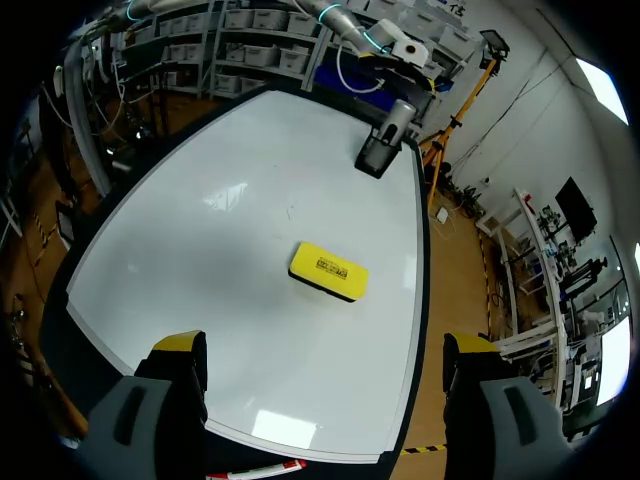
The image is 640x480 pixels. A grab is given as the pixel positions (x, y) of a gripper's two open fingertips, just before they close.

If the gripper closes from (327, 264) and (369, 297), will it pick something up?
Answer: No

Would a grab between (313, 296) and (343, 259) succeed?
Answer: Yes

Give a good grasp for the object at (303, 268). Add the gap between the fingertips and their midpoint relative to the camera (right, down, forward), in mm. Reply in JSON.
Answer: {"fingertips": [[323, 304], [335, 252]], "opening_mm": 87, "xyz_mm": [7, 48, 306]}

